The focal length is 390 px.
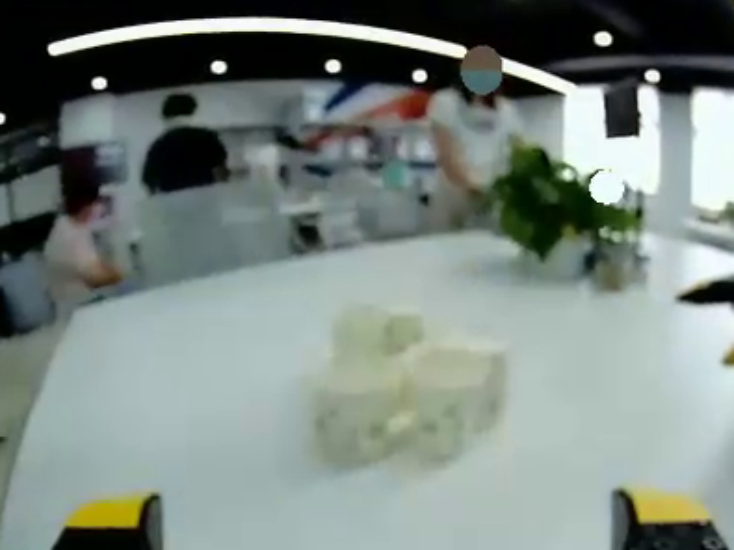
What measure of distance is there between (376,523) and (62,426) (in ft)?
1.37

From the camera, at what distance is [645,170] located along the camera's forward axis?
4.39 m

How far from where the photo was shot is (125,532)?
2.57 inches

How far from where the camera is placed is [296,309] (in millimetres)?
750

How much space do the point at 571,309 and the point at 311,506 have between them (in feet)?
1.98

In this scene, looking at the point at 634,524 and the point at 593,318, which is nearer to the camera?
the point at 634,524

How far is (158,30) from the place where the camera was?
2615 mm

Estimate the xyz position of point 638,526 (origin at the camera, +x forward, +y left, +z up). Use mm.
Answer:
(62, -64, -56)

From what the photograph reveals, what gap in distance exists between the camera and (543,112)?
218.52 inches

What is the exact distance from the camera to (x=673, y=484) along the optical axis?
0.788ft

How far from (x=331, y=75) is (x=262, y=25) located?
7.390 ft

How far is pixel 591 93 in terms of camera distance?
4871 mm

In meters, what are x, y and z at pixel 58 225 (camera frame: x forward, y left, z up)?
(1.679, 1.676, 0.336)

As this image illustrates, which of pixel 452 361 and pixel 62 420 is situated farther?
pixel 62 420

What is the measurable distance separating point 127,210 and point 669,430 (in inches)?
129.72

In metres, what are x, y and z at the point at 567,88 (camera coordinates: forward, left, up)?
(5.092, -3.023, 2.988)

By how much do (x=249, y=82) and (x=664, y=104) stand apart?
5.58 m

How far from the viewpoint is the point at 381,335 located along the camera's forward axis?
1.496 feet

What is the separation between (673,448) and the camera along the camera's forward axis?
28.4 cm

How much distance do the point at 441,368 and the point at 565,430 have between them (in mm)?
159

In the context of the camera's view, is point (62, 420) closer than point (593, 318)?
Yes

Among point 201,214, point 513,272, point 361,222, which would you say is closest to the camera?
point 513,272

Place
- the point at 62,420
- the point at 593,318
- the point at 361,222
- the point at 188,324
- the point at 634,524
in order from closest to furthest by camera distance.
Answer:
the point at 634,524 < the point at 62,420 < the point at 593,318 < the point at 188,324 < the point at 361,222
